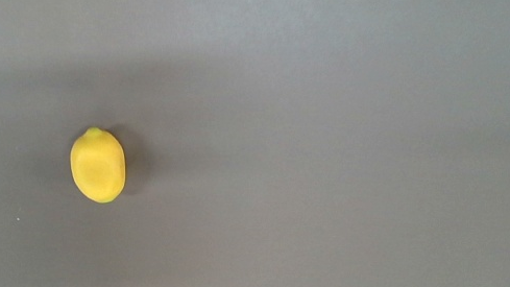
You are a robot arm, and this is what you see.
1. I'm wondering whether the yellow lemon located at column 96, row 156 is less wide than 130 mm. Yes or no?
yes
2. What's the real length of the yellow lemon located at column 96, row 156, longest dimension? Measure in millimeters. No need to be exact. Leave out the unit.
86
